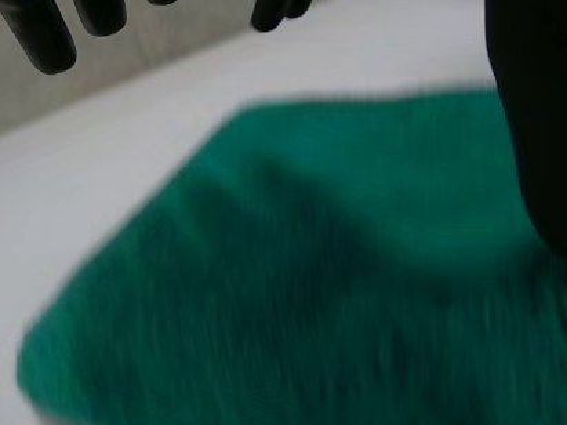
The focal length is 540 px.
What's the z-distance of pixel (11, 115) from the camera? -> That's 0.644 m.
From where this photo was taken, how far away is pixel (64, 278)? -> Its depth is about 0.287 m.
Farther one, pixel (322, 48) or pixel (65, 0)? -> That would be pixel (65, 0).
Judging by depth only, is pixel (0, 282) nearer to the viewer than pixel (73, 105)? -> yes
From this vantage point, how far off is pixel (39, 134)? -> It's roughly 0.580 m from the lens.
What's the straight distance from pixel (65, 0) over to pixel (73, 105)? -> ~0.124 m
